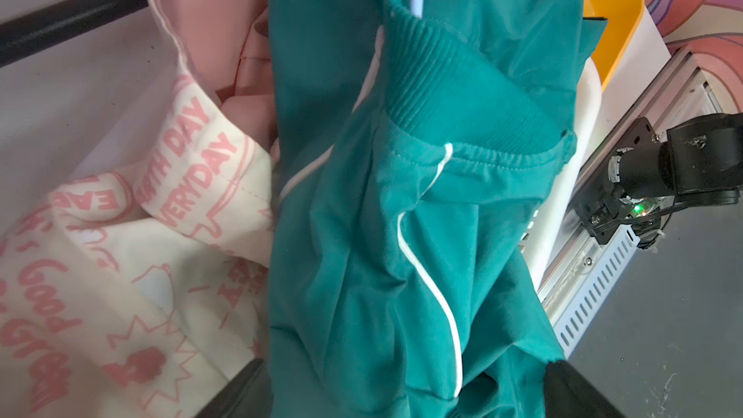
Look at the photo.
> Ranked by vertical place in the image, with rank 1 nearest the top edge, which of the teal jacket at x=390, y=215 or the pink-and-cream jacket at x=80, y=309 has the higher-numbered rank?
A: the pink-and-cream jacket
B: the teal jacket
A
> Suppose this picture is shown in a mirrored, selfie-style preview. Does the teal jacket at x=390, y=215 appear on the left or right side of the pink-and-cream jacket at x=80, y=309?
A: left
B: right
A
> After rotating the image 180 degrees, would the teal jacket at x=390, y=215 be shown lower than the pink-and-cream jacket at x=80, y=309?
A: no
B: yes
B
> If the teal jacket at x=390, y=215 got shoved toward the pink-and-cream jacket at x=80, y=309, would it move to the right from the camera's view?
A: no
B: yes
A
